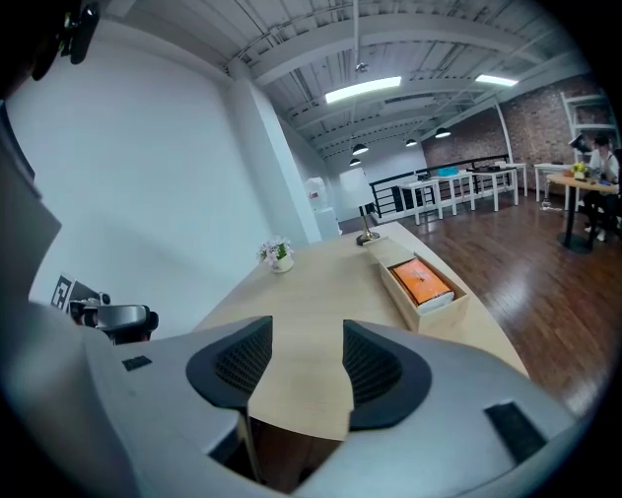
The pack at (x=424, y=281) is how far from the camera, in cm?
28 cm
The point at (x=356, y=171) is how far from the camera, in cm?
63 cm
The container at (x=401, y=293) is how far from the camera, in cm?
29 cm
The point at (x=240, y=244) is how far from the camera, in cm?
95 cm
